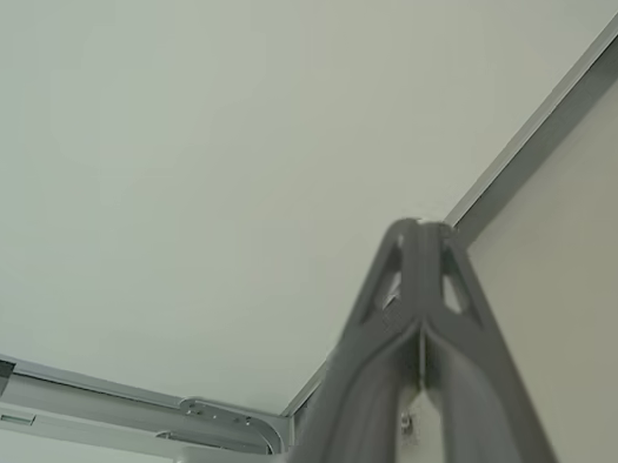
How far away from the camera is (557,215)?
0.677 metres

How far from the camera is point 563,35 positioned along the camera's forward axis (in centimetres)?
60.0

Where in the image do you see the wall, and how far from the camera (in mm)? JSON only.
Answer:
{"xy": [60, 61], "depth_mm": 594}

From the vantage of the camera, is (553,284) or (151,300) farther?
(151,300)

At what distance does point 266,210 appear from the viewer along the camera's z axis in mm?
722

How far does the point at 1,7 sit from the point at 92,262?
0.312 metres

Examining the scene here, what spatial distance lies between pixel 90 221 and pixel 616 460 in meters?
0.613

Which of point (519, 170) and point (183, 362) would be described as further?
point (183, 362)

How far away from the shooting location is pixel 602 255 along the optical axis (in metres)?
0.593

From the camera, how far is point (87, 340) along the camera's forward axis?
0.834 metres

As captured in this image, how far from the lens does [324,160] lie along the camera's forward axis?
685 mm

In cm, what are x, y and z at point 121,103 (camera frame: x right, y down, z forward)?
(-19.1, -13.3, 62.7)

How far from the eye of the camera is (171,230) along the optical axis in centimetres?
73.2

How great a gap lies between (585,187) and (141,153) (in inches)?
20.09

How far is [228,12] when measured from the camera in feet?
1.878

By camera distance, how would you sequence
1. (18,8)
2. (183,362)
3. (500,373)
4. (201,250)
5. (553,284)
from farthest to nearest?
(183,362), (201,250), (553,284), (18,8), (500,373)

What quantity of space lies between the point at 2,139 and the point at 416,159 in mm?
446

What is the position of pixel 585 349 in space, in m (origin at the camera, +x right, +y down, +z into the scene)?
(0.288, 0.126, 0.577)
